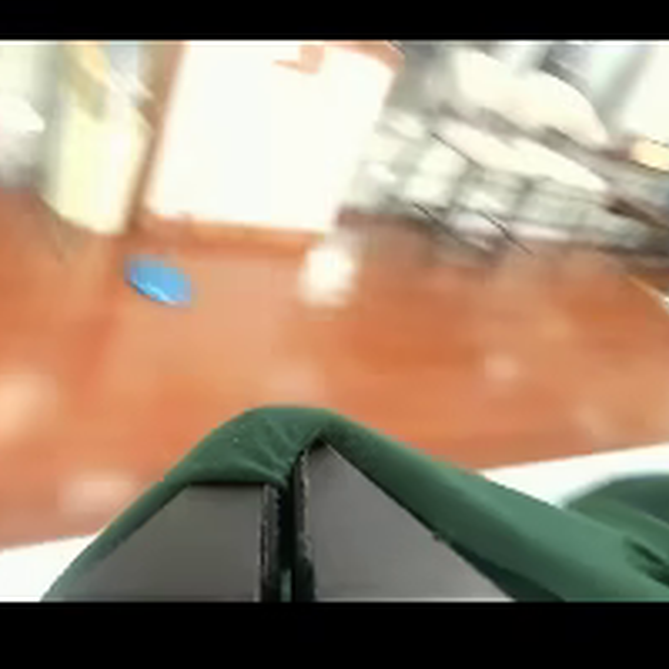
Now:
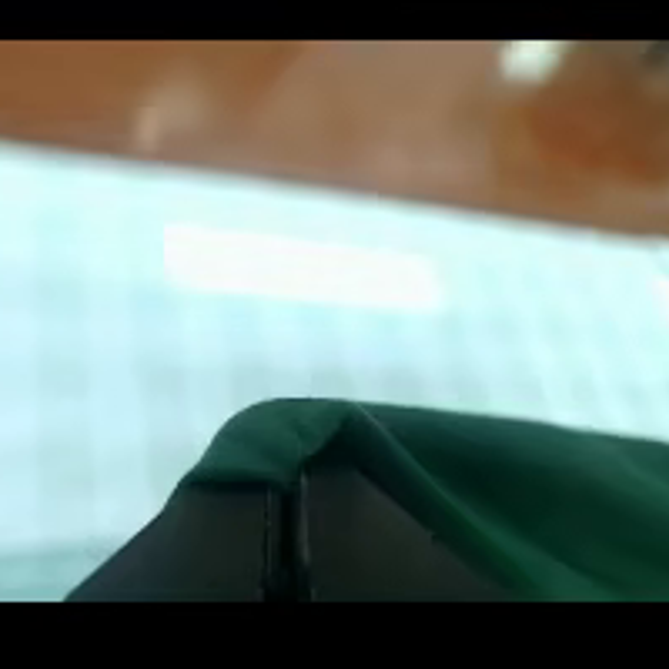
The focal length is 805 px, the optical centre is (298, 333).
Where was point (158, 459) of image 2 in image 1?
out of view
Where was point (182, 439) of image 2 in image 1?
out of view
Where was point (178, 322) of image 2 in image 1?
out of view
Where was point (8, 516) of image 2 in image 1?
out of view
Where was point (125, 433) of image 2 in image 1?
out of view
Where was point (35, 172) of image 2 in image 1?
out of view
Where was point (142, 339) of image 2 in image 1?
out of view
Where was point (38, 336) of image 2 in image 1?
out of view
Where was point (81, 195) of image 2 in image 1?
out of view
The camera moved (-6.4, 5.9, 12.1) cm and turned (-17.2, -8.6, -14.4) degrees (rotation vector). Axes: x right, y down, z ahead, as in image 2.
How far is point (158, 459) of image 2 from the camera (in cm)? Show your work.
In image 1: out of view, so can't triangulate
Depth: about 59.8 cm
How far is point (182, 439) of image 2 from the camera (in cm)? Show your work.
In image 1: out of view, so can't triangulate
Depth: about 61.7 cm
